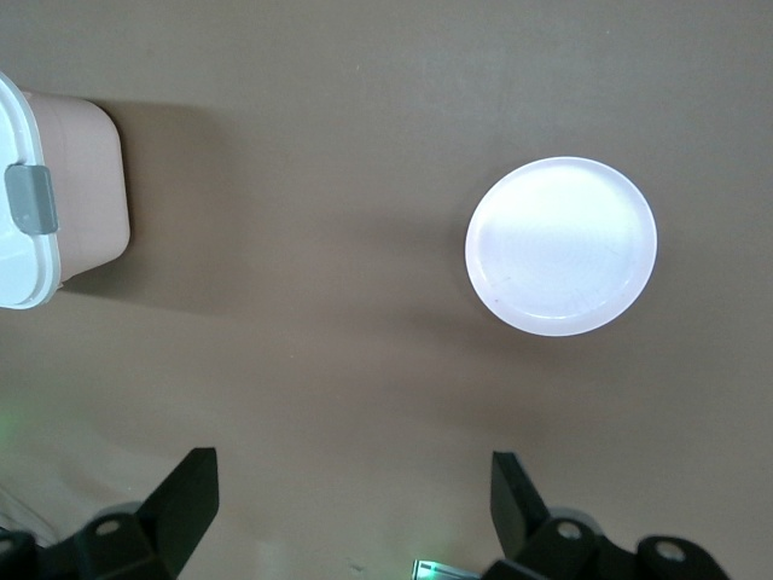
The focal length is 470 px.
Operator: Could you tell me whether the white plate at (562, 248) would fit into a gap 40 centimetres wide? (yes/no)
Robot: yes
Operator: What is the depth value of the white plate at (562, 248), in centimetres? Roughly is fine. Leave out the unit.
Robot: 48
